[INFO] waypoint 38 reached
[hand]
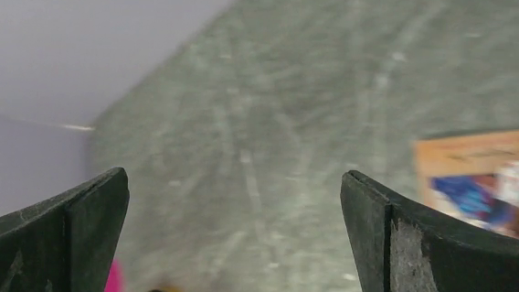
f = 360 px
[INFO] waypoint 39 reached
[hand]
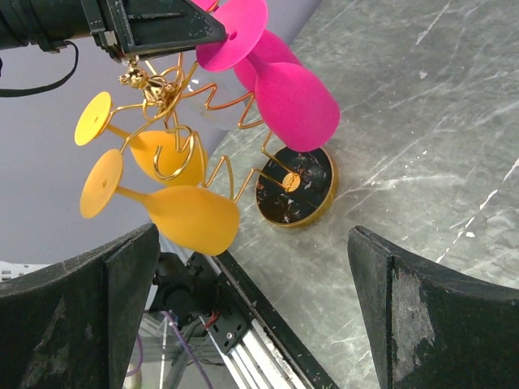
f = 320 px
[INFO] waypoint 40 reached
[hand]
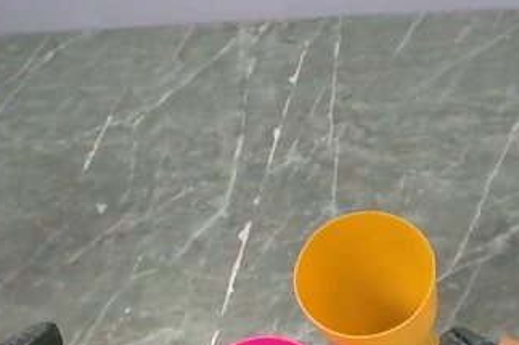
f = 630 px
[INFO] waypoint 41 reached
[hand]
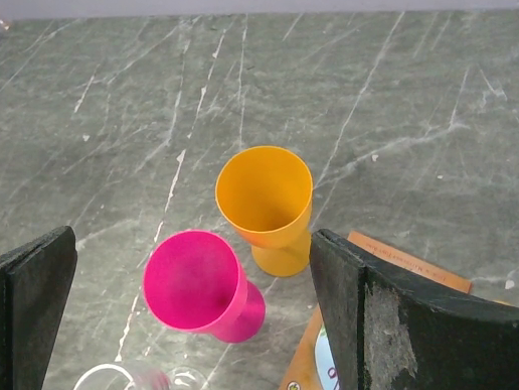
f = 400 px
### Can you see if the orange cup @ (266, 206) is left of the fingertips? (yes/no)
no

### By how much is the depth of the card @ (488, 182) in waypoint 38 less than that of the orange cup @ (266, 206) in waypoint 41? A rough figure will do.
8 cm

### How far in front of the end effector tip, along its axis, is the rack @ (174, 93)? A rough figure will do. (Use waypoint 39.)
21 cm

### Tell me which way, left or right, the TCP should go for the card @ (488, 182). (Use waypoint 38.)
right

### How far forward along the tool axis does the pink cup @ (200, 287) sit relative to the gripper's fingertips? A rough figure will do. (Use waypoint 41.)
10 cm

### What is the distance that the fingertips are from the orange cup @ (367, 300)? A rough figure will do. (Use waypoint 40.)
30 cm

